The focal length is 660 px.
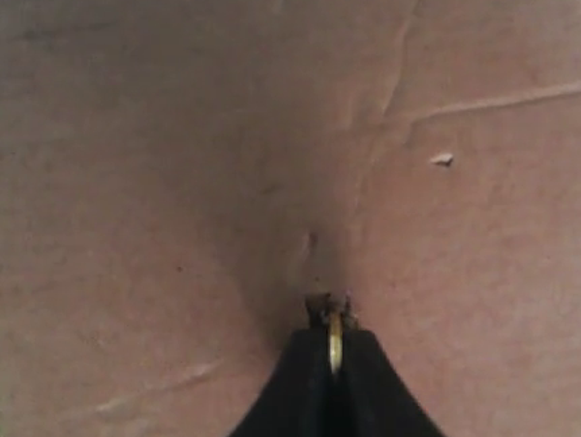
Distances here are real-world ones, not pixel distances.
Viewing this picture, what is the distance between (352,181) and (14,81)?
7.4 cm

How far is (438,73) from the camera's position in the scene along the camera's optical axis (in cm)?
14.3

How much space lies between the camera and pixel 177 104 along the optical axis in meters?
0.143

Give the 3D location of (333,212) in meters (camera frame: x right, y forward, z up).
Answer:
(0.009, 0.140, 0.001)

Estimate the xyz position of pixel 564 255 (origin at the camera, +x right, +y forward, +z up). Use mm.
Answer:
(58, 139, -8)

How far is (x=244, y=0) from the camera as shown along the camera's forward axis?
0.145m

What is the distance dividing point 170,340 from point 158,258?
0.017m

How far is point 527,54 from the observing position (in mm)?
144

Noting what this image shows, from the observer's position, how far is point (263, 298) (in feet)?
0.453

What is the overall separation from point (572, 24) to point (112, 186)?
10.6cm

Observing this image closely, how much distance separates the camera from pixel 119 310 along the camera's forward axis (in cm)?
13.8

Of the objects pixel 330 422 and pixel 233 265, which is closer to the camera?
pixel 330 422

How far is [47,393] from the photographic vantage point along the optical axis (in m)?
0.137

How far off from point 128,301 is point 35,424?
2.9 centimetres

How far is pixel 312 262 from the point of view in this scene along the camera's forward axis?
0.139 meters

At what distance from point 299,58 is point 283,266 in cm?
4.5

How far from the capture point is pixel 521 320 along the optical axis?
0.137 m

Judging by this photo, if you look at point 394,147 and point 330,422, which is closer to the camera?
point 330,422

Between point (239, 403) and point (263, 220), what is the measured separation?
3.7 cm

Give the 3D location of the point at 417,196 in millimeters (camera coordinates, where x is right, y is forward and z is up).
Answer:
(27, 140, 5)
